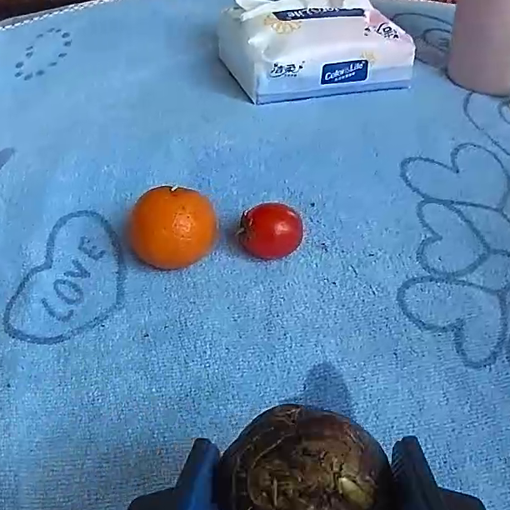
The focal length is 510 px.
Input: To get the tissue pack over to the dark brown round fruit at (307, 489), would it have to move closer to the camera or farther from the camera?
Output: Closer.
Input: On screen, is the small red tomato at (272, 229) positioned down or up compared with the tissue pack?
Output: Down.
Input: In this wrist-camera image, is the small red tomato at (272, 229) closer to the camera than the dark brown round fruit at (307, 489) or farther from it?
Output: Farther.
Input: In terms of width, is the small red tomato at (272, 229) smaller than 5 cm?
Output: Yes.
